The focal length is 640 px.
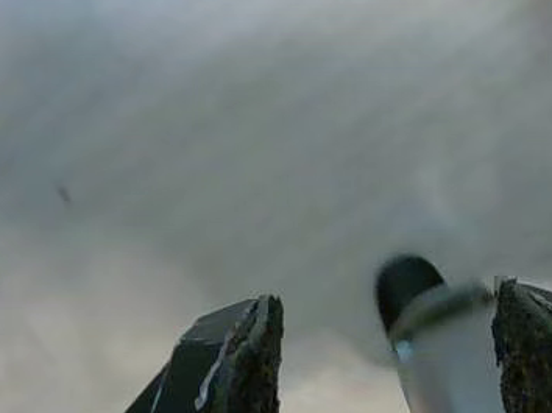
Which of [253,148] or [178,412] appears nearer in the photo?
[178,412]

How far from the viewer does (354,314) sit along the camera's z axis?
0.587 meters

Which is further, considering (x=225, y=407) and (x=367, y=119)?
(x=367, y=119)

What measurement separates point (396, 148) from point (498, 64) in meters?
0.120

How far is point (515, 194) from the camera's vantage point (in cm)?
57.6

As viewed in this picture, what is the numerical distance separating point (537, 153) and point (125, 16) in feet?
1.298

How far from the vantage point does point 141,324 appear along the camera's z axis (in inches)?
23.40

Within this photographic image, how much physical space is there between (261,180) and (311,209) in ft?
0.175

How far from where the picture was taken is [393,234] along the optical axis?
1.916ft

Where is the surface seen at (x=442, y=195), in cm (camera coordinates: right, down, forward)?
(15.4, -1.0, 58.0)

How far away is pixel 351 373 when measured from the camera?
586 millimetres

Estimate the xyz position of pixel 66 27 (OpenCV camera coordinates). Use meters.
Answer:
(-0.188, -0.161, 0.600)

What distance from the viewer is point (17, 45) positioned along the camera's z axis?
1.984 ft

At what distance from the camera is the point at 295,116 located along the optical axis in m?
0.585

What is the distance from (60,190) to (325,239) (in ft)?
0.814

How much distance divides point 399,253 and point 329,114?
5.64 inches

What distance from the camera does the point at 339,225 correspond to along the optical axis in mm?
587

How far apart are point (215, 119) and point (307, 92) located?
3.42 inches

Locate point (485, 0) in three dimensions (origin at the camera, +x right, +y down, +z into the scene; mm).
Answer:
(190, -186, 572)

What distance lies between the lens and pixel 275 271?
59.0 centimetres

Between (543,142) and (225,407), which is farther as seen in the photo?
(543,142)
